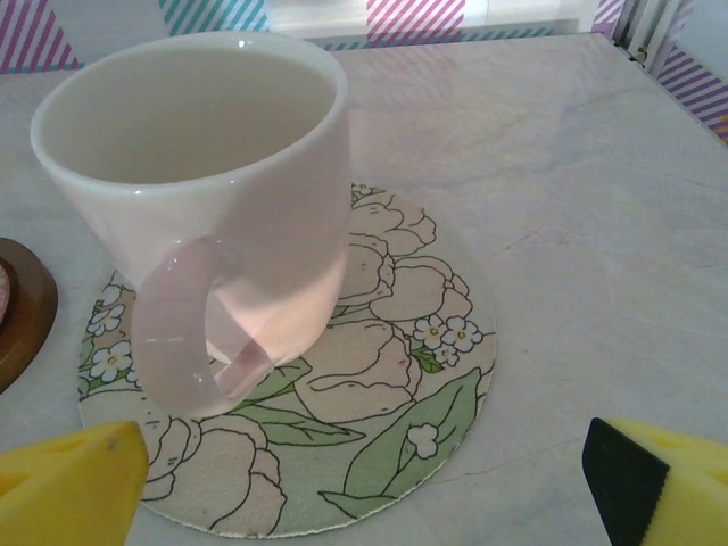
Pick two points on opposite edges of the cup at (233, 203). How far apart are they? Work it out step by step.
Actual size ~ 6.9 cm
Edge pixels: (112, 259), (349, 150)
Size in the image = sqrt((349 - 112)**2 + (259 - 150)**2) = 261 px
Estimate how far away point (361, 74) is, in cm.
34.5
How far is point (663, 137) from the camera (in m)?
0.279
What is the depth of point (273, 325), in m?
0.140
